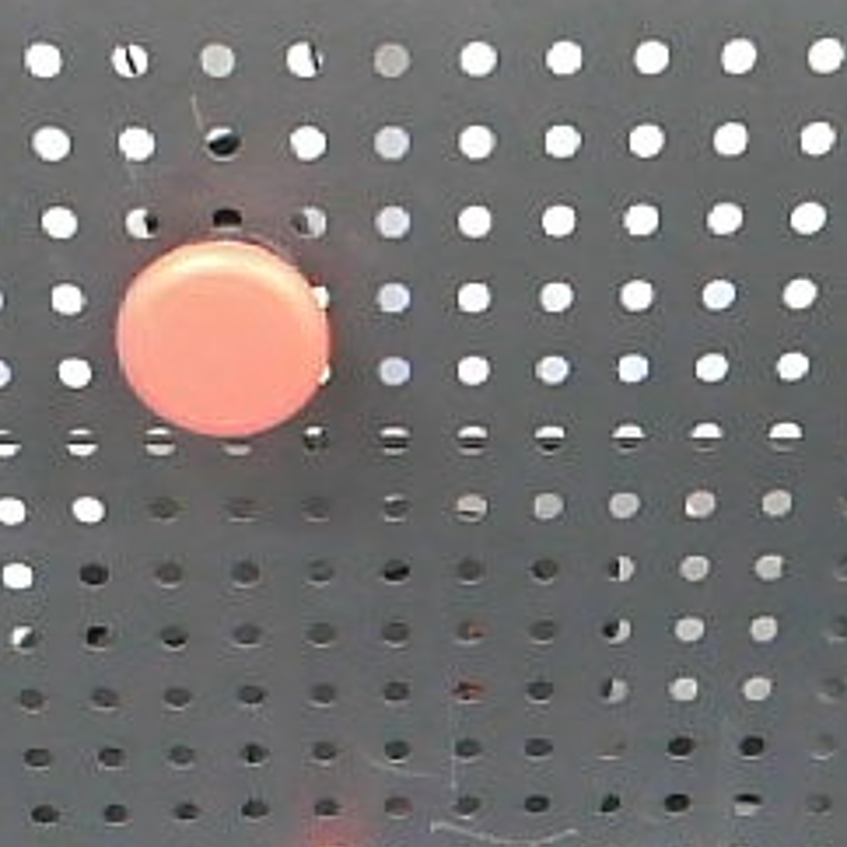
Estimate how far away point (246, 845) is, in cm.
39.3
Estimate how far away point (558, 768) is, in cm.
38.5
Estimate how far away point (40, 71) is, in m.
0.313
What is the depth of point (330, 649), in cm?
37.1
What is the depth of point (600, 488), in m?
0.351
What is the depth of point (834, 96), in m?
0.316
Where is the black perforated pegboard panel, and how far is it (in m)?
(187, 411), 0.319 m
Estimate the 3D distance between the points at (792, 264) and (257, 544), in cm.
12.2
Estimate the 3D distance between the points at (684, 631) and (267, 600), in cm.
8.9
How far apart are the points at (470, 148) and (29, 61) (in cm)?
8.2
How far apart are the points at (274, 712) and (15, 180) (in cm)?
13.1
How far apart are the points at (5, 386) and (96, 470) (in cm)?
2.5
